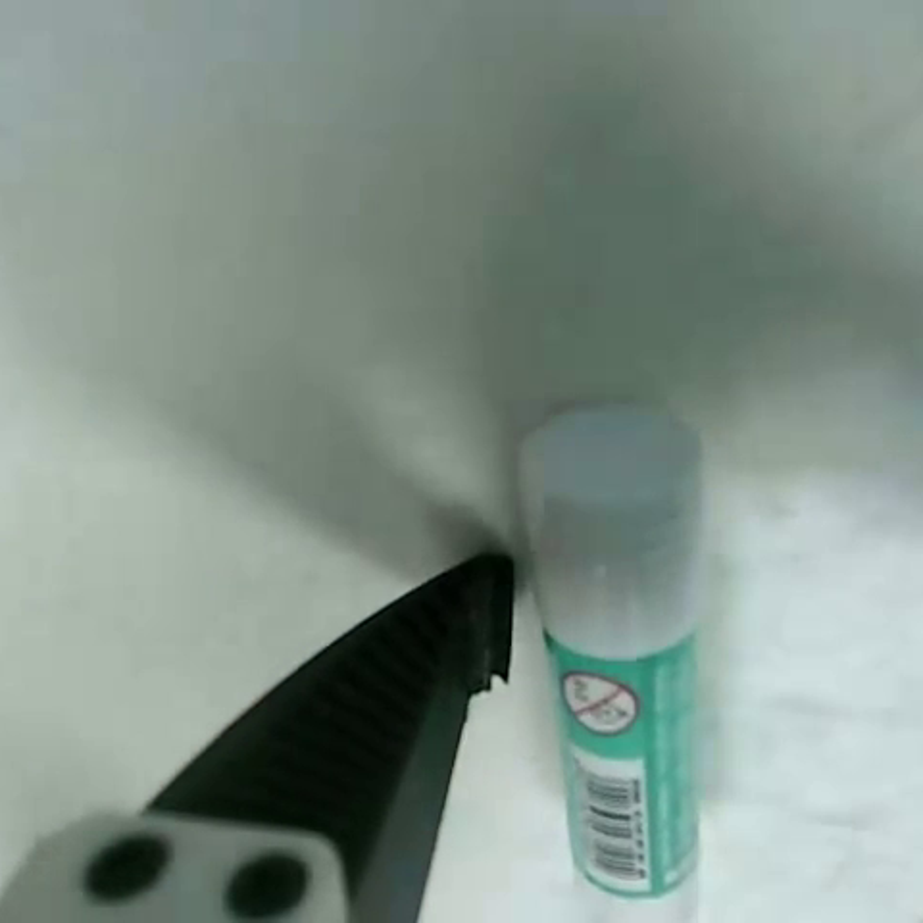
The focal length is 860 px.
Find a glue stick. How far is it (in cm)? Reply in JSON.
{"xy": [610, 491], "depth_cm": 9.9}
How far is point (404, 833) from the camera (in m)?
0.091
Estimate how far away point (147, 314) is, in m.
0.105
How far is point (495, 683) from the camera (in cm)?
13.2
